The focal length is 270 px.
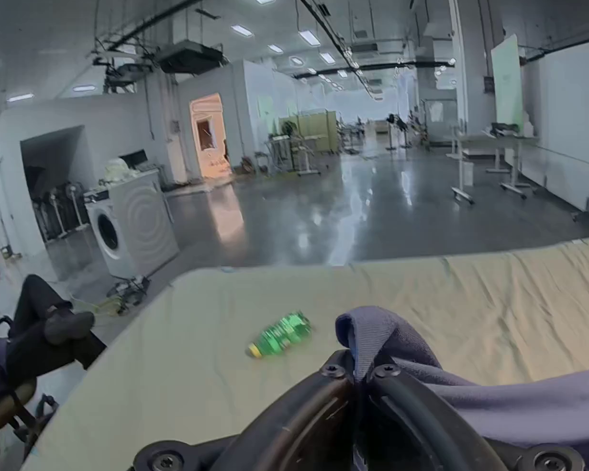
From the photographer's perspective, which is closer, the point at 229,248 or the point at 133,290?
the point at 133,290

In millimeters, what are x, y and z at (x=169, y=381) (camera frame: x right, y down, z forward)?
(-323, 346, 574)

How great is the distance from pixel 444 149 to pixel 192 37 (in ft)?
22.565

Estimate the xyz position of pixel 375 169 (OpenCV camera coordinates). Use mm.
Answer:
(1473, -1242, 4812)

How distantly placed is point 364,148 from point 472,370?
6375mm

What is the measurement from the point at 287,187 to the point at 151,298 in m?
3.184

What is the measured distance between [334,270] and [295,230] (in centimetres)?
181.5

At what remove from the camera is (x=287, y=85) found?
262.68 inches

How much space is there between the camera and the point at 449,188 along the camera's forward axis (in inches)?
123.70

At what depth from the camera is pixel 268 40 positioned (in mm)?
6112

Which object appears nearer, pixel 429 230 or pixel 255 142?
pixel 429 230

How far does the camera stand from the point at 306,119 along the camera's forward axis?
6.321 metres

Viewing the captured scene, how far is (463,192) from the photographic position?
8.876 ft

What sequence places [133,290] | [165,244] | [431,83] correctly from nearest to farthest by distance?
[133,290] < [165,244] < [431,83]

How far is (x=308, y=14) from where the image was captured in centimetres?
528.8

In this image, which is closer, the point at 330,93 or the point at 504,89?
the point at 504,89

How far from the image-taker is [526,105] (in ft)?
8.315

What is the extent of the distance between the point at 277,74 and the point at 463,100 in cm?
485.1

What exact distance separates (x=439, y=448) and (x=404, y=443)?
0.056 feet

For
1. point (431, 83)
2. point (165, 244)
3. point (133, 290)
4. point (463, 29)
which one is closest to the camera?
point (133, 290)

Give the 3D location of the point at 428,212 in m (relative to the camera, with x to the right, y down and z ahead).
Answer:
(1.344, -0.242, 2.514)

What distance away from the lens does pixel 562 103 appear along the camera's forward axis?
1683 millimetres

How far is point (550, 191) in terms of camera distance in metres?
2.279
